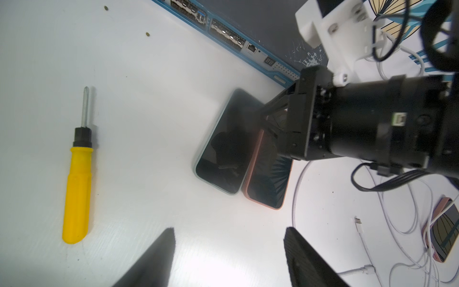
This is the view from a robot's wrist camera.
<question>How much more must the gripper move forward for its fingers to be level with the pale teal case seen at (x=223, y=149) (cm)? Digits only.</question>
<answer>14.2</answer>
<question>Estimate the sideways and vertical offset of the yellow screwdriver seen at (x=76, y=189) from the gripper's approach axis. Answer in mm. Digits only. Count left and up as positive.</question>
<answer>160, -29</answer>
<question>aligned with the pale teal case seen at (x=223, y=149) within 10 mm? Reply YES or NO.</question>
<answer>NO.</answer>
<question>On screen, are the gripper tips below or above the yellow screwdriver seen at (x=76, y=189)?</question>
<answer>Below.</answer>
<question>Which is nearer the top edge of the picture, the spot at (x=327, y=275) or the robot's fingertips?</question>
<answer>The robot's fingertips.</answer>
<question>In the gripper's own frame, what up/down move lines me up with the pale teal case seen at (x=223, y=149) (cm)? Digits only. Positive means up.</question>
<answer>-2.6</answer>
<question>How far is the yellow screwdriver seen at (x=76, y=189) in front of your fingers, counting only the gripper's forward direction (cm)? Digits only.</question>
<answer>6.7</answer>
